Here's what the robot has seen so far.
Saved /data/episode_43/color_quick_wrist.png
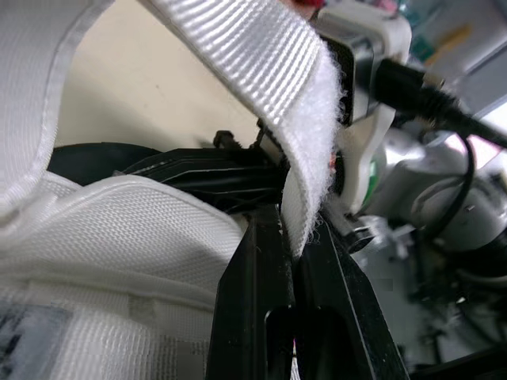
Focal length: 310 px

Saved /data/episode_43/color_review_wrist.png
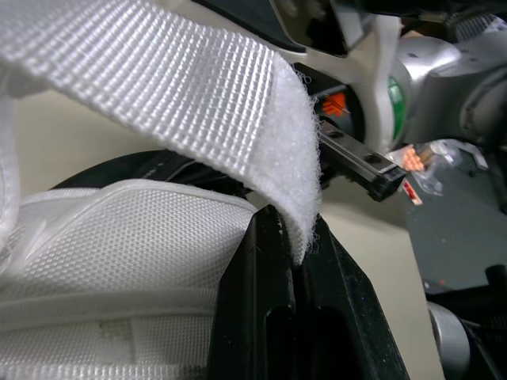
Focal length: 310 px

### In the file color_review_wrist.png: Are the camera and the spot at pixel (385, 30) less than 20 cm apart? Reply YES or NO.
YES

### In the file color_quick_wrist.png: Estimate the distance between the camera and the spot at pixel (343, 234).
The spot at pixel (343, 234) sits about 13 cm away.

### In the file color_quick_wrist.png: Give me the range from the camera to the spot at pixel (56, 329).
About 6 cm.

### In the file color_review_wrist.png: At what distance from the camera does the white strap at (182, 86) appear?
Estimated at 6 cm.

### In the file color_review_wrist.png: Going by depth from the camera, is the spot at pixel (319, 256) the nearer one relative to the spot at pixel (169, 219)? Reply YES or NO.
YES

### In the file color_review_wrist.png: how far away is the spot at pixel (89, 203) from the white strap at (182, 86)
I'd say 5 cm.

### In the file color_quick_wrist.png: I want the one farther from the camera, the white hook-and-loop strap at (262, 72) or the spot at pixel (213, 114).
The farther one is the spot at pixel (213, 114).

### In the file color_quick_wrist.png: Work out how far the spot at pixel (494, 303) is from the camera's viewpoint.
It's roughly 23 cm from the lens.

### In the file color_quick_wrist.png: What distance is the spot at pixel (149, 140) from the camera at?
Roughly 19 cm.

